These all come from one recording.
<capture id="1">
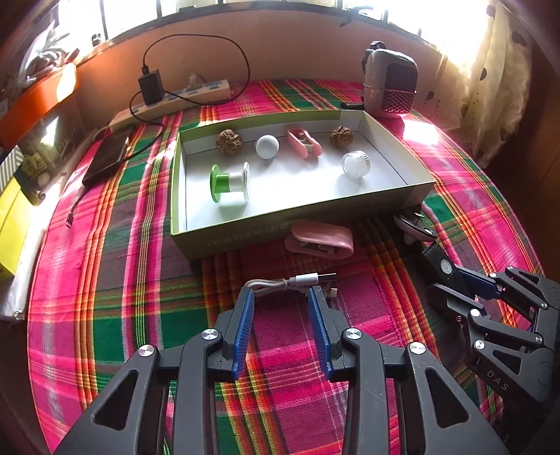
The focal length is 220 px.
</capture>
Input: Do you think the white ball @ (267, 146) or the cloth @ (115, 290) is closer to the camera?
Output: The cloth
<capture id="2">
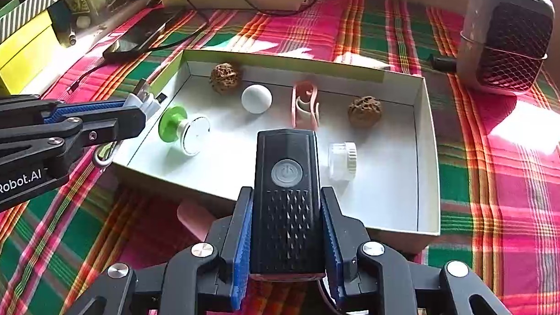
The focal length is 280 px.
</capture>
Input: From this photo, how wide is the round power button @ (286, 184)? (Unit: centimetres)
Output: 1.3 cm
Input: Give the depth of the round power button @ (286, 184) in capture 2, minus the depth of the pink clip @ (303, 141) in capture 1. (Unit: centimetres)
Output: -11.6 cm
